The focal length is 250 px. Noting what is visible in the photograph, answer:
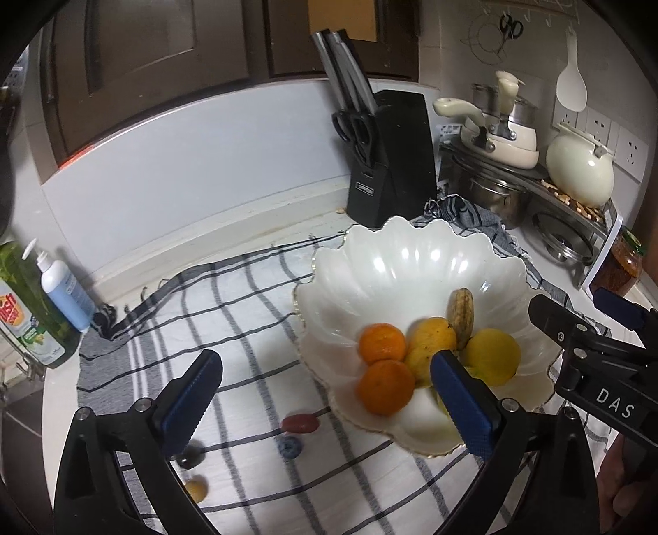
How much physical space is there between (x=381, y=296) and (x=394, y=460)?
193 mm

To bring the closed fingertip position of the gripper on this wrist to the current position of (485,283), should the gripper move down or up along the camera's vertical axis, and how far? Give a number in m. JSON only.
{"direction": "up", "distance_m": 0.030}

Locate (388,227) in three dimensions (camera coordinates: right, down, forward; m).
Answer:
(0.082, -0.068, 0.319)

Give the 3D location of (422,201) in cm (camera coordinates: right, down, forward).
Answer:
(17.7, -14.3, 42.3)

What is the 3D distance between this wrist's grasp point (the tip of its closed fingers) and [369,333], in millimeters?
112

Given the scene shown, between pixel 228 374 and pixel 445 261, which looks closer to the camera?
pixel 228 374

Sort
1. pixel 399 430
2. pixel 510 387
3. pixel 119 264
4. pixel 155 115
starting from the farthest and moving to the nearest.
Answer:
1. pixel 119 264
2. pixel 155 115
3. pixel 510 387
4. pixel 399 430

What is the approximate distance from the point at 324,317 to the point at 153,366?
0.23 meters

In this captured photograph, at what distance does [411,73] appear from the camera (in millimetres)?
421

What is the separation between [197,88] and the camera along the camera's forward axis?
0.838ft

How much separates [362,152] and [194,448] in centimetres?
43.0

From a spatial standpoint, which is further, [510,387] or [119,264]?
[119,264]

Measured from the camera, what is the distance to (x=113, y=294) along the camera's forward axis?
1.086ft

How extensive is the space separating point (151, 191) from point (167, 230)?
2.87 inches

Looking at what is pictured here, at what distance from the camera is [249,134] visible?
32.6 centimetres

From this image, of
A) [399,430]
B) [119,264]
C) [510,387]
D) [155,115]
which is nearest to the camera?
[399,430]

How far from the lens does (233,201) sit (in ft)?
1.27

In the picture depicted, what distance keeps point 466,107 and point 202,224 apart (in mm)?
456

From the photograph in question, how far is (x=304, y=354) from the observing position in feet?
0.62

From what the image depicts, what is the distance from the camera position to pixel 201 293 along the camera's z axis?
336 mm

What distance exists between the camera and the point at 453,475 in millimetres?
157

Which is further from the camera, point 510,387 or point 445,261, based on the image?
point 445,261

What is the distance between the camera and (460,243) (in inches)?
11.89

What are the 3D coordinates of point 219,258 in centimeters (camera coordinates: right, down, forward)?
(-17.6, -3.6, 39.3)

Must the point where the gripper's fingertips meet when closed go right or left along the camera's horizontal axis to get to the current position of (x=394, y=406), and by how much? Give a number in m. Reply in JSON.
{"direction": "right", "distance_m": 0.055}

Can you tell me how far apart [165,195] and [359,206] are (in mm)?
321

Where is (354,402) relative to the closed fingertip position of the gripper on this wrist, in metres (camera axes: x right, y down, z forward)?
(0.023, 0.064, 0.056)
